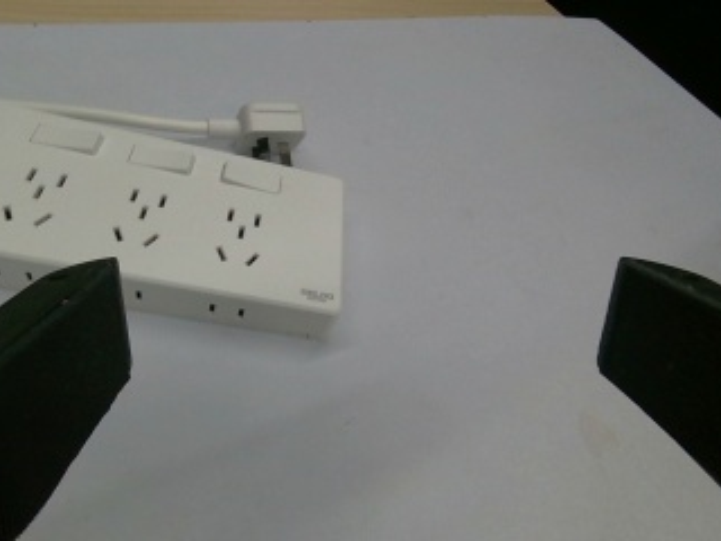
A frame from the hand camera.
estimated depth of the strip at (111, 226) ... 0.20 m
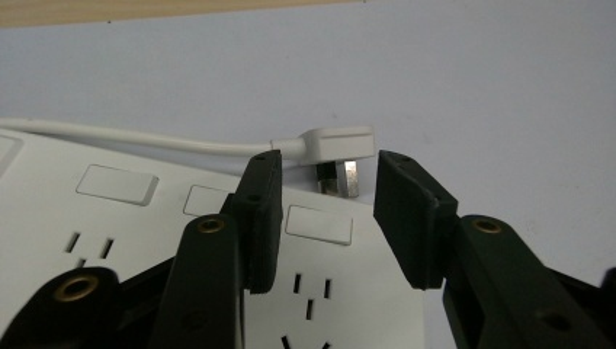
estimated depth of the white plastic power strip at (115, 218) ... 0.13 m
